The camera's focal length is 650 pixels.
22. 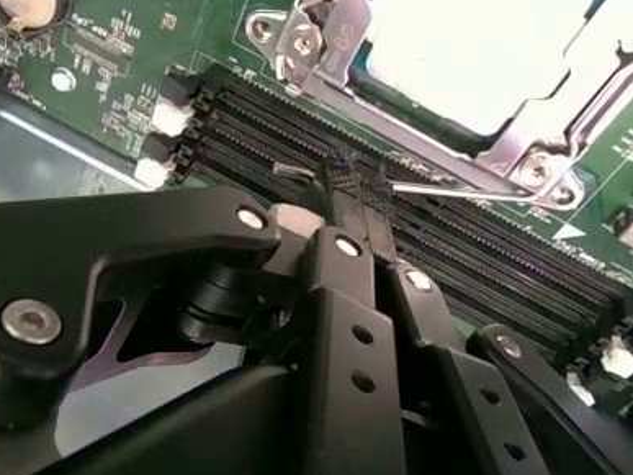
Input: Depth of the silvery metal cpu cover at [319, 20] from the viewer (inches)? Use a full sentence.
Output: The camera is separated from the silvery metal cpu cover at [319, 20] by 6.5 inches.
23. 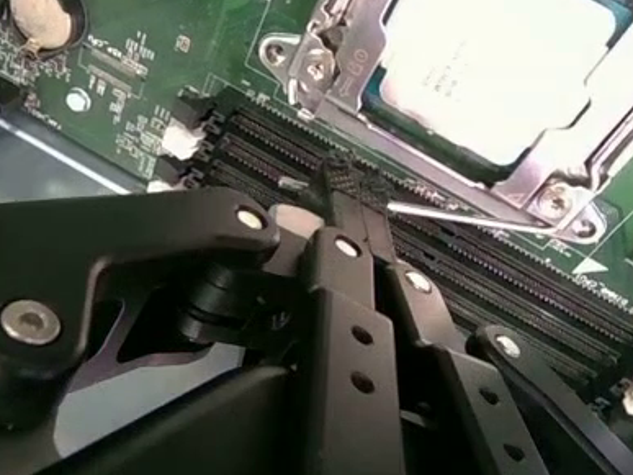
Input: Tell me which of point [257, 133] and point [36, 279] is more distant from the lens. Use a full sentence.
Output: Between point [257, 133] and point [36, 279], the greater distance from the camera belongs to point [257, 133].
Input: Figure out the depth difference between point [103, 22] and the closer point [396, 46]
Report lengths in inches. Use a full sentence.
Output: From the camera, point [103, 22] is more distant than point [396, 46] by 1.1 inches.
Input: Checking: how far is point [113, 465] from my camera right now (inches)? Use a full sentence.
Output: The camera is separated from point [113, 465] by 2.5 inches.
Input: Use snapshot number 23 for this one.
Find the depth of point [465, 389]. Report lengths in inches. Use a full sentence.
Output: Relative to the camera, point [465, 389] sits at a depth of 3.6 inches.
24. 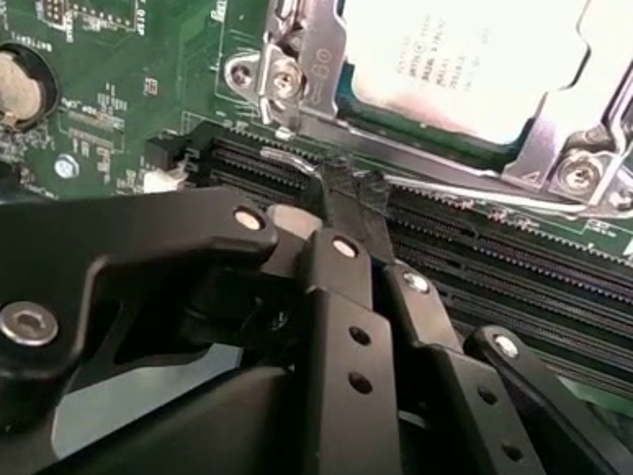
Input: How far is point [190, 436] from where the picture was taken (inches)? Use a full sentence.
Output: Point [190, 436] has a depth from the camera of 2.8 inches.
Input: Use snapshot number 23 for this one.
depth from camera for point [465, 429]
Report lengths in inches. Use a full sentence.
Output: The camera is separated from point [465, 429] by 3.4 inches.
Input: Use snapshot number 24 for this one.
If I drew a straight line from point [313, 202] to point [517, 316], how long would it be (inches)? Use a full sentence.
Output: The straight-line distance between point [313, 202] and point [517, 316] is 2.6 inches.
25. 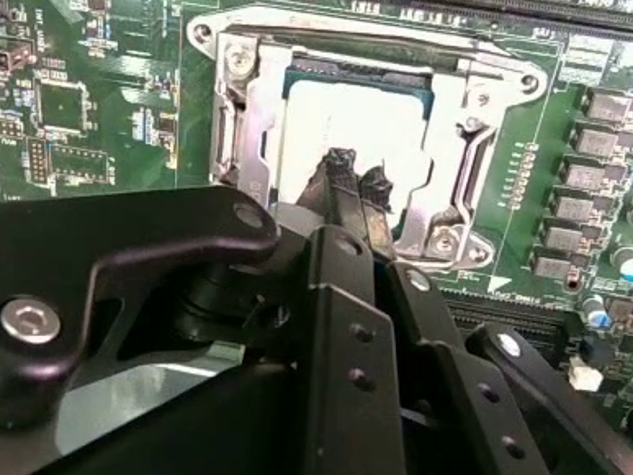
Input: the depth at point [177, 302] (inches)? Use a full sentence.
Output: Point [177, 302] is at a depth of 4.2 inches.
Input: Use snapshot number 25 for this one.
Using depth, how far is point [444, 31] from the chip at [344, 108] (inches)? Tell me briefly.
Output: Straight-line distance, point [444, 31] to the chip at [344, 108]: 1.3 inches.
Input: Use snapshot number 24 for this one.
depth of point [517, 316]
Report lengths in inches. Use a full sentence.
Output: The camera depth at point [517, 316] is 6.8 inches.
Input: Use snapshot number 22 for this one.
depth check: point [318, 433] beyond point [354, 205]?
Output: No.
